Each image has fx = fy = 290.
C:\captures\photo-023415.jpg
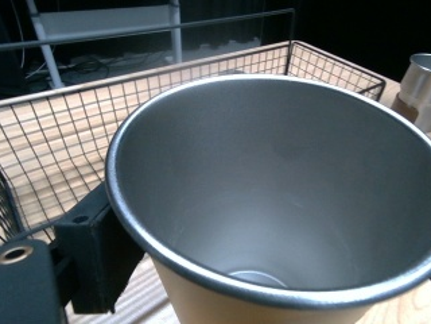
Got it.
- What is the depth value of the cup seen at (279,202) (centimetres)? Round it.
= 12
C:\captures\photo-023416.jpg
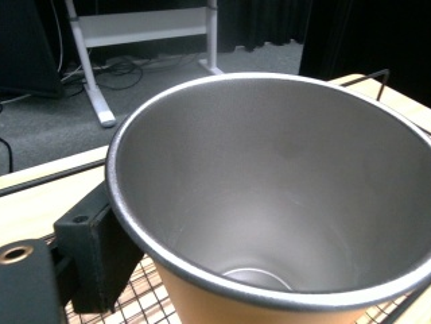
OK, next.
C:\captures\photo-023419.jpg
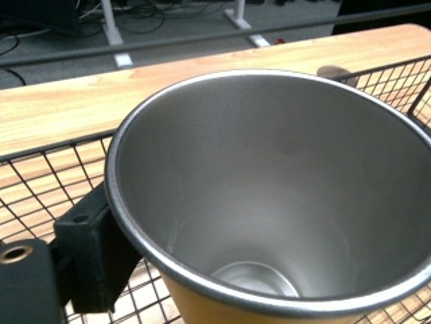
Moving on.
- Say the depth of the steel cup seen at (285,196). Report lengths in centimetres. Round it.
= 12
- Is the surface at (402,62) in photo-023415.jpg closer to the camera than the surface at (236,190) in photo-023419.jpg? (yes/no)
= no
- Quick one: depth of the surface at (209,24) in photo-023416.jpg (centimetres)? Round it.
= 172
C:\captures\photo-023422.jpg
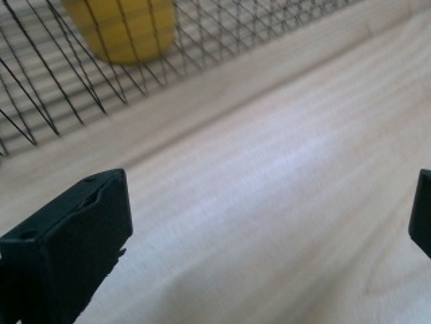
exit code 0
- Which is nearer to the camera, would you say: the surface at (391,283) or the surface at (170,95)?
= surface at (391,283)
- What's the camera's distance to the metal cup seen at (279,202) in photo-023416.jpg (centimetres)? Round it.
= 12
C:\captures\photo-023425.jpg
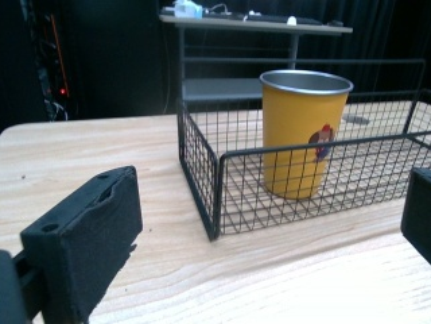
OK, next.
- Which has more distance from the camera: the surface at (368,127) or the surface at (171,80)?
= surface at (171,80)
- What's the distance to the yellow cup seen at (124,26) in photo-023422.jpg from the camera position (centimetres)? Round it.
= 17
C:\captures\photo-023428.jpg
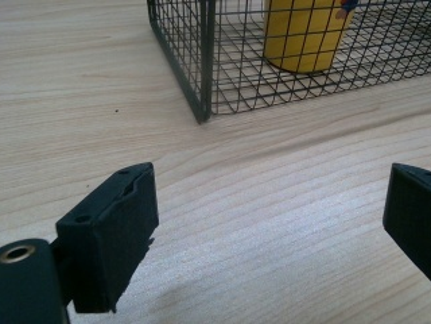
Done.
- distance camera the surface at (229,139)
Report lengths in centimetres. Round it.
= 18
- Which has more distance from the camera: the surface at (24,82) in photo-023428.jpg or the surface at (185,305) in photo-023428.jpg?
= surface at (24,82) in photo-023428.jpg
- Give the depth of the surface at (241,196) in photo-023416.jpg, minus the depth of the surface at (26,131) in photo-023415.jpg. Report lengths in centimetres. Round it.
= -23
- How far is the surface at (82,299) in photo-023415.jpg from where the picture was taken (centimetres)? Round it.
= 7
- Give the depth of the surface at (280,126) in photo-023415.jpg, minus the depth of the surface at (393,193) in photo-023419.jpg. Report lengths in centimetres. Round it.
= 2
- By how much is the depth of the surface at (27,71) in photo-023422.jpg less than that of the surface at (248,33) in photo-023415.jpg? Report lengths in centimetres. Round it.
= 221
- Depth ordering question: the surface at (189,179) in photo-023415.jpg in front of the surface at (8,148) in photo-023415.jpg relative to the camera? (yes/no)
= yes
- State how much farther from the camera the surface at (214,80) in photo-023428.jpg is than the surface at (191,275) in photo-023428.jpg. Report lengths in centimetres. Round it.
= 9
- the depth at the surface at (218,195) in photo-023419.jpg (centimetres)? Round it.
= 12
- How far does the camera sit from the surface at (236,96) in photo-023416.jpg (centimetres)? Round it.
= 9
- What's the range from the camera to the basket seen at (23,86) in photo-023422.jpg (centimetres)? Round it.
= 19
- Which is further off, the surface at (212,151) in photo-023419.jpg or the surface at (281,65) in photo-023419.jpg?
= surface at (281,65) in photo-023419.jpg
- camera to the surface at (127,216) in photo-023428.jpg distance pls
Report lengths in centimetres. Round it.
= 7
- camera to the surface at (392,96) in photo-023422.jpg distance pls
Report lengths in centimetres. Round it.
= 17
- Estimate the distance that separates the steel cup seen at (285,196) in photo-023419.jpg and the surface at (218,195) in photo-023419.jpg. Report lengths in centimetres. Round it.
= 3
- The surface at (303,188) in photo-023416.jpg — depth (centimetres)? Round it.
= 11
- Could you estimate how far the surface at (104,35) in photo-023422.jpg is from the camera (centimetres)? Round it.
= 18
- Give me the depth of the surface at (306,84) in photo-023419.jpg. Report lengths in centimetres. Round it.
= 10
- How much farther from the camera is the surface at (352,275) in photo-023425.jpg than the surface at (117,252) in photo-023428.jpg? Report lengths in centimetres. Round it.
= 14
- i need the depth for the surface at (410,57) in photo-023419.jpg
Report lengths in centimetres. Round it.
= 38
